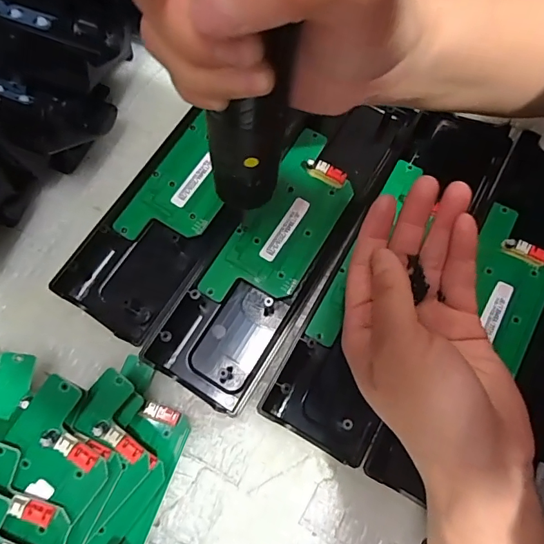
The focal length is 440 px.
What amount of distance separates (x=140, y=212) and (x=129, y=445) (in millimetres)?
149

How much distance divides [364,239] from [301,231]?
0.227 ft

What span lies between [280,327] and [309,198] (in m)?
0.09

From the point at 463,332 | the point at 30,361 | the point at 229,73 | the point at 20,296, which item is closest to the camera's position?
the point at 229,73

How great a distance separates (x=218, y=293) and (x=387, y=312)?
0.12 metres

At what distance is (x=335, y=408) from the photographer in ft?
0.91

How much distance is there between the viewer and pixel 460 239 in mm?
213

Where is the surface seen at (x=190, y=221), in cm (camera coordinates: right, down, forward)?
(-5.5, -3.4, 29.9)

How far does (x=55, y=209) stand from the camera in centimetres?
31.2

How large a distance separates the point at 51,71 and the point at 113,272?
0.15 metres

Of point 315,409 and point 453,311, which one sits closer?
point 453,311

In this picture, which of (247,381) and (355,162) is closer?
(247,381)

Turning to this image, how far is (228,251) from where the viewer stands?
29.0 centimetres

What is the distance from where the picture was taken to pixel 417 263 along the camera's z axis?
0.23m

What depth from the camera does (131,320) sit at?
0.29 metres

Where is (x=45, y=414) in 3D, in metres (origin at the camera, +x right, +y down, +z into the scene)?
(-0.116, 0.073, 0.225)

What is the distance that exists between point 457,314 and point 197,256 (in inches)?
6.40

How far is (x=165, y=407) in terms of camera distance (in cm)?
27.3

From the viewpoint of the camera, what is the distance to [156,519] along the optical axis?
0.26 meters

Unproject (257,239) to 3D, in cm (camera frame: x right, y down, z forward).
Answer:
(-1.0, -2.2, 29.3)

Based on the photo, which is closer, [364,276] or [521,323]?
[364,276]

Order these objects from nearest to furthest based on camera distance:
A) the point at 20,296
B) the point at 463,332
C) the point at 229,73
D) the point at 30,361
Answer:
1. the point at 229,73
2. the point at 463,332
3. the point at 30,361
4. the point at 20,296

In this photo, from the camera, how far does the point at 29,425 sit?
0.738 feet
